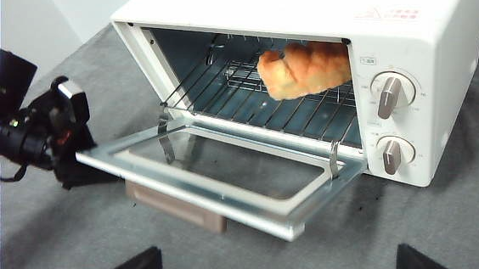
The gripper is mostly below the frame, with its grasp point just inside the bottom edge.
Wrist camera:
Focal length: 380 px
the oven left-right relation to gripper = left
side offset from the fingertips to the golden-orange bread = right by 3.6 cm
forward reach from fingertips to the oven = 39.4 cm
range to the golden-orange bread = 36.7 cm
